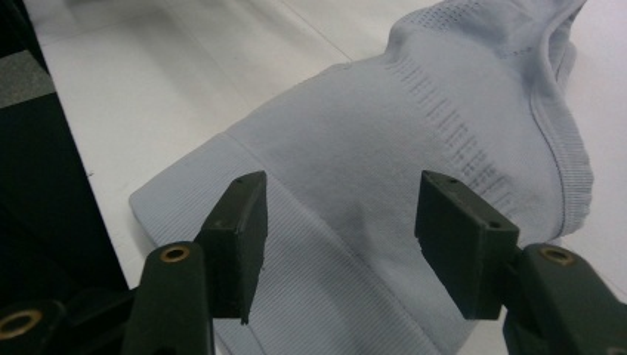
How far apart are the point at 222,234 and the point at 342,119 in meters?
0.111

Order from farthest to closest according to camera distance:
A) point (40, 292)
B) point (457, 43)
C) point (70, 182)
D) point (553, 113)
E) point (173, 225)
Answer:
point (70, 182) → point (40, 292) → point (457, 43) → point (553, 113) → point (173, 225)

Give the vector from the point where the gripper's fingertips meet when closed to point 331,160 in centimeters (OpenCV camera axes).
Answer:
(0.1, -1.5, 4.9)

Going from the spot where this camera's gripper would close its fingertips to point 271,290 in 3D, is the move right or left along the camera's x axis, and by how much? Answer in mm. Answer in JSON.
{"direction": "left", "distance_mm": 26}

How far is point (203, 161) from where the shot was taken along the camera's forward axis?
0.171 meters

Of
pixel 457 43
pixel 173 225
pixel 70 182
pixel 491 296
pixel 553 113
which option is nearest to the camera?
pixel 491 296

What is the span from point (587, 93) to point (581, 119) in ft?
0.105

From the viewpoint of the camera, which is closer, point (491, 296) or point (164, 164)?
point (491, 296)

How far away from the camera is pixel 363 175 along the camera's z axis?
157mm

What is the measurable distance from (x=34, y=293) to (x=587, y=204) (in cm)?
38.2

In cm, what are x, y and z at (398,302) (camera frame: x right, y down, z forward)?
(3.3, 4.8, 12.3)

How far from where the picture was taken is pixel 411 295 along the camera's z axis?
0.411 ft

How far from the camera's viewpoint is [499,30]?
0.211 metres

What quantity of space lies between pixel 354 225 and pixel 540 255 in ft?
0.285

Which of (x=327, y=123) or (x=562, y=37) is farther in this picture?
(x=562, y=37)

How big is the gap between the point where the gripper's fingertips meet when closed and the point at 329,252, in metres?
0.040

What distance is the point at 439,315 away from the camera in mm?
120

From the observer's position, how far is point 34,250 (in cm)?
26.9

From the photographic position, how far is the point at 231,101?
23.1 cm

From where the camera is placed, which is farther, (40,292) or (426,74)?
(40,292)

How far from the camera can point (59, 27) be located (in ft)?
0.888

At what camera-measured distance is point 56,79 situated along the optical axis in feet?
0.780

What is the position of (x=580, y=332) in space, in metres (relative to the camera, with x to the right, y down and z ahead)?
(0.040, 0.023, 0.048)

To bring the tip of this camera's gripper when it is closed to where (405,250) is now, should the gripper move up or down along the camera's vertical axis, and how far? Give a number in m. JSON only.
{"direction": "down", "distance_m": 0.025}

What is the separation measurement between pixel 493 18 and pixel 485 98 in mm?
72

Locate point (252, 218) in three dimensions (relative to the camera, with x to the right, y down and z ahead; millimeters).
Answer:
(-16, 11, 82)

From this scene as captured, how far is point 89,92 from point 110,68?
2.7 centimetres
